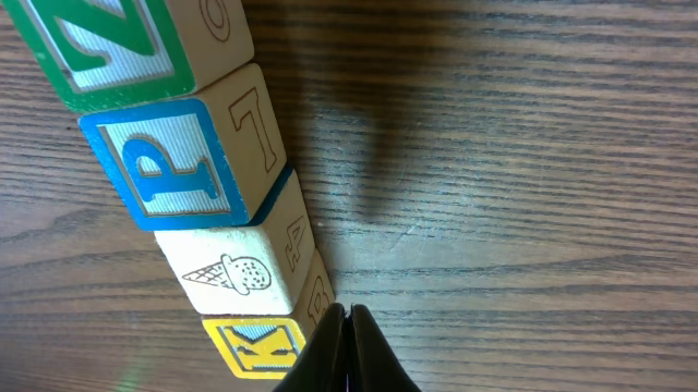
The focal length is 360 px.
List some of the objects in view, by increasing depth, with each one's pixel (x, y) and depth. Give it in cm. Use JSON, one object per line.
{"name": "wooden alphabet block", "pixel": [96, 54], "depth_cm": 6.3}
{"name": "wooden alphabet block", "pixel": [209, 158], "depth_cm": 7.2}
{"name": "wooden alphabet block", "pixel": [260, 267], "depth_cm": 8.8}
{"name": "wooden alphabet block", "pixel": [253, 347], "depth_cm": 10.7}

